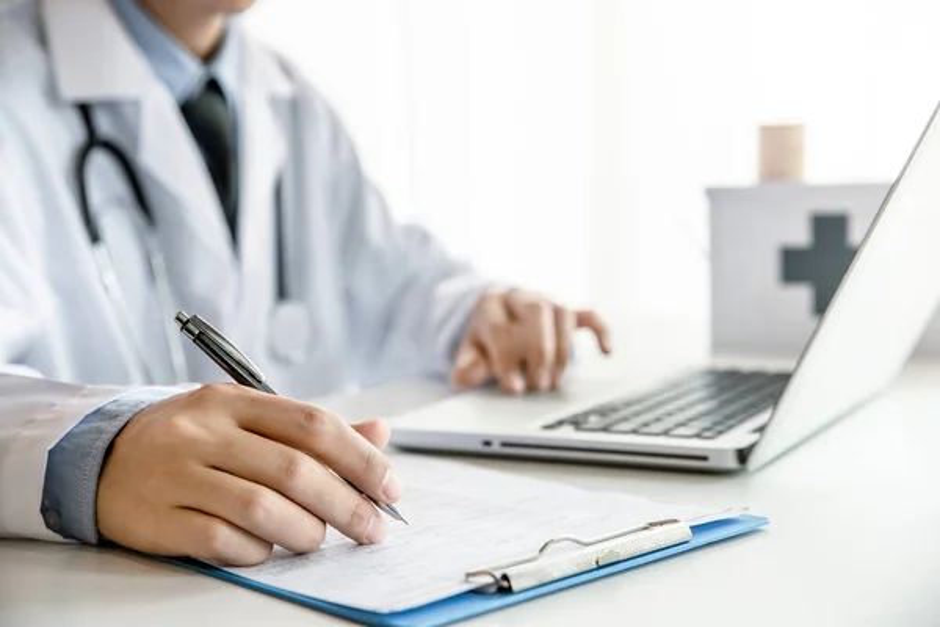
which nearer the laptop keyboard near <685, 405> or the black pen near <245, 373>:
The black pen
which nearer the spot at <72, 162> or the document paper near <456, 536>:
The document paper near <456, 536>
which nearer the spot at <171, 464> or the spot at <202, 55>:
The spot at <171, 464>
